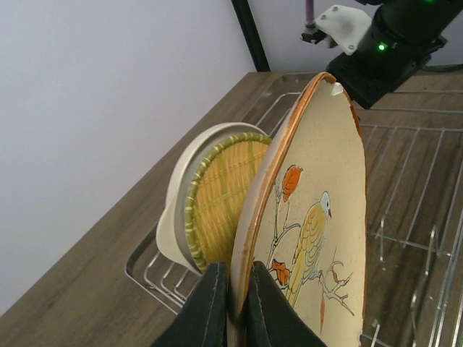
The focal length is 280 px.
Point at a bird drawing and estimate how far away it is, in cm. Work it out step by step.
Location: (306, 259)
Opposite edges: (298, 294), (322, 194)
Apparent span = √((322 − 298)² + (294 − 194)²) = 103 px
Actual span ≈ 5.6 cm
Depth = focal length × actual span / apparent span = 280 × 5.6 / 103 = 15.2 cm
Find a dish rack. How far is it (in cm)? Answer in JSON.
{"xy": [412, 130], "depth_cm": 44.3}
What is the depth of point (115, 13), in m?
0.54
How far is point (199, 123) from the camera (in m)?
0.73
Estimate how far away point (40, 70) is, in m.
0.48
